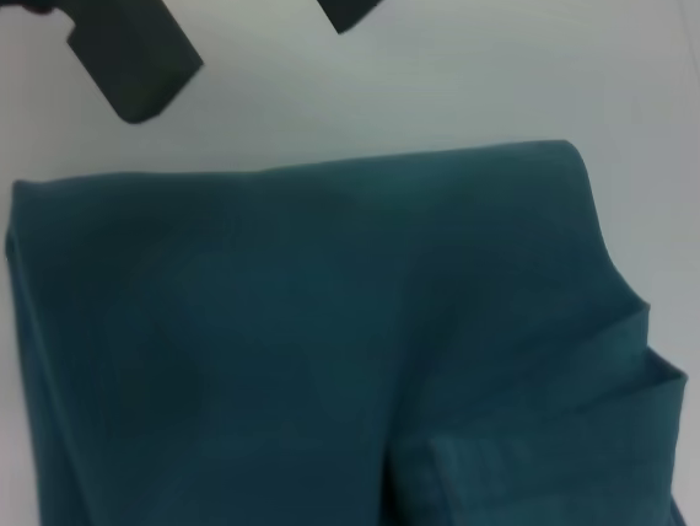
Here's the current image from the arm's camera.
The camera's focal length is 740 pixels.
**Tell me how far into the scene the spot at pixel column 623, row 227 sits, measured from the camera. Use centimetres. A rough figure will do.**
About 36 cm.

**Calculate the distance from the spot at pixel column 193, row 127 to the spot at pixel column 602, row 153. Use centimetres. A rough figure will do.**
21 cm or so.

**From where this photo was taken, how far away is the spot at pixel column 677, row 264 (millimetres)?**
Maybe 372 mm.

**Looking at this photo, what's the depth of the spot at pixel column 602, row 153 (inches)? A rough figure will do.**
Roughly 15 in.

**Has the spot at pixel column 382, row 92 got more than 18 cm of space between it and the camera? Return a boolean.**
true

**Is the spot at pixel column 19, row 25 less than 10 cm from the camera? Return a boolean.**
false

